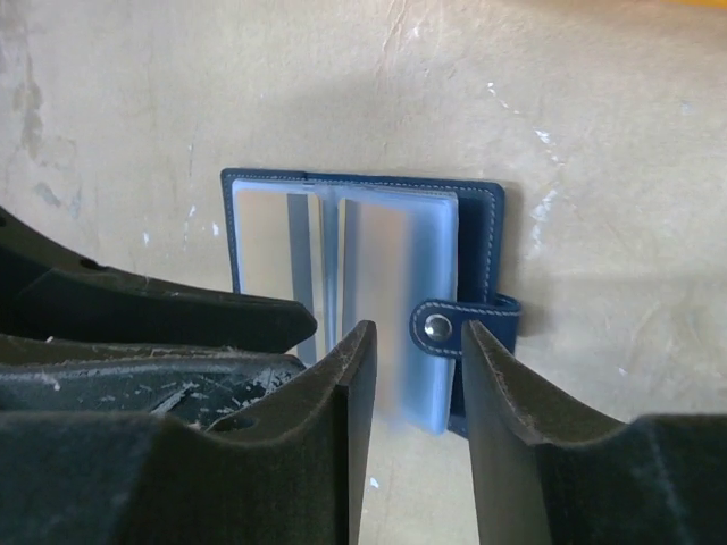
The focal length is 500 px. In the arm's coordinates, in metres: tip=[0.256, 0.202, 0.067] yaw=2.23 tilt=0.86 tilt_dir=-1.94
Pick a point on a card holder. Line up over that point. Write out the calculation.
Card holder: pixel (436, 317)
Where the gripper would land: (486, 299)
Gap right in the picture ≈ -0.015 m
Gap up in the picture ≈ -0.006 m
Picture right, in the arm's axes = (cos(yaw), sin(yaw)) = (cos(2.23), sin(2.23)) = (-0.612, 0.790)
Picture up, in the arm's axes = (-sin(yaw), cos(yaw)) = (-0.790, -0.612)
Move = gap right × picture right + gap up × picture up = -0.015 × (-0.612, 0.790) + (-0.006) × (-0.790, -0.612) = (0.014, -0.008) m
Goal = tip + move = (0.256, 0.202) + (0.014, -0.008) = (0.270, 0.194) m
Length of the move = √(0.014² + (-0.008)²) = 0.016 m
Lined up before the move (within 0.02 m)? 0.016 < 0.02, so yes
